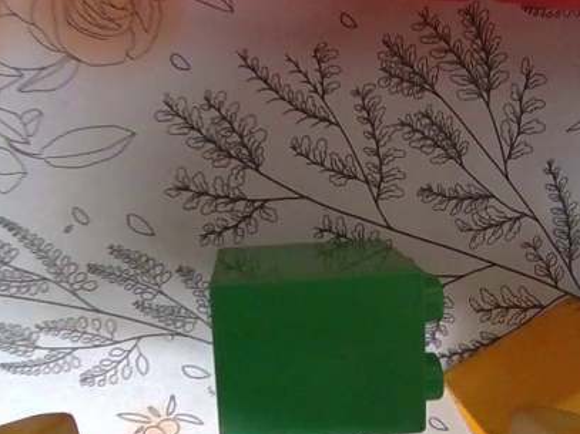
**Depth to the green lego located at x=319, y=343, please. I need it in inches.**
4 inches

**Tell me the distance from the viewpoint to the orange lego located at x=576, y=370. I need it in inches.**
4 inches

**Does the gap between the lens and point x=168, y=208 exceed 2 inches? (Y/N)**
Y

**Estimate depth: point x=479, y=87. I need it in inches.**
5 inches

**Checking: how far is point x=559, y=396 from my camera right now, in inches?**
4 inches

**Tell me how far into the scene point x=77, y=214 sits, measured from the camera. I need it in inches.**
5 inches

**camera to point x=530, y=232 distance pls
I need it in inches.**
5 inches

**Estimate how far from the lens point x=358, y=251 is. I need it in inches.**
5 inches

